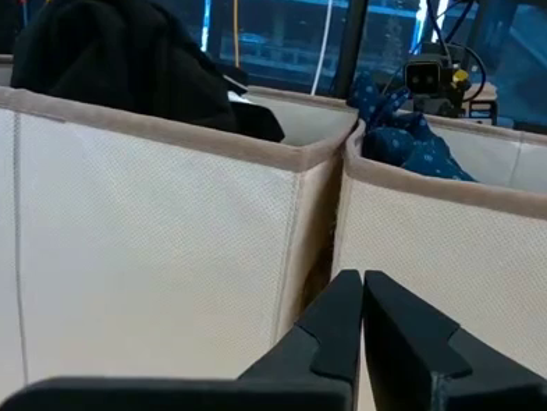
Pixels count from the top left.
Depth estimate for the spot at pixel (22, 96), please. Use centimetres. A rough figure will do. 22 centimetres
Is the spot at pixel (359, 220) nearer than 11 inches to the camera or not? yes
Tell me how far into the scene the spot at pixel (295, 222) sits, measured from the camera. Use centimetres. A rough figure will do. 21 centimetres
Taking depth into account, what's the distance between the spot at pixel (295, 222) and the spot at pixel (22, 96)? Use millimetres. 143 millimetres
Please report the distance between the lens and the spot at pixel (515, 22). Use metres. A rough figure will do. 2.56 metres
